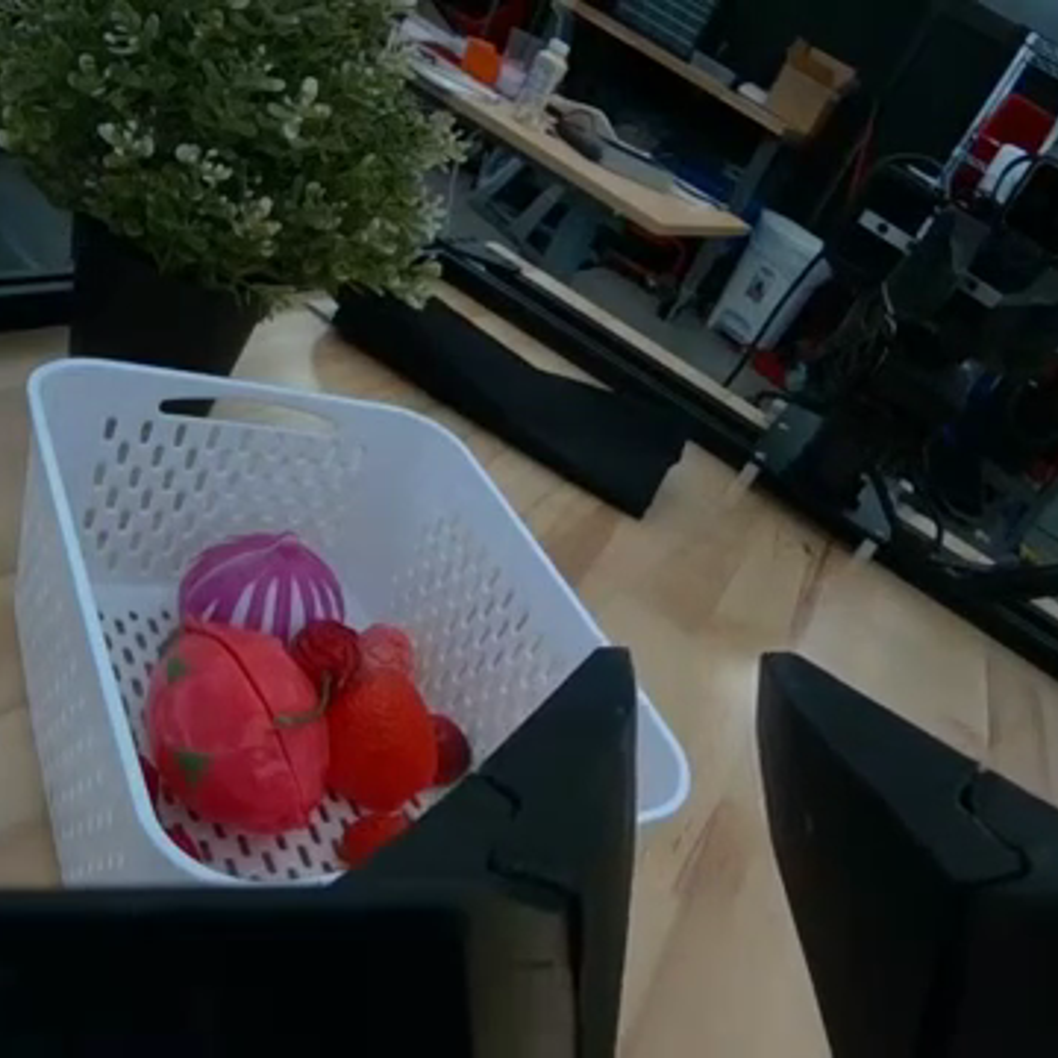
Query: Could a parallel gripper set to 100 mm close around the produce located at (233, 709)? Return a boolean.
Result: True
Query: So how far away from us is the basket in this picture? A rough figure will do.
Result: It's roughly 359 mm from the lens.
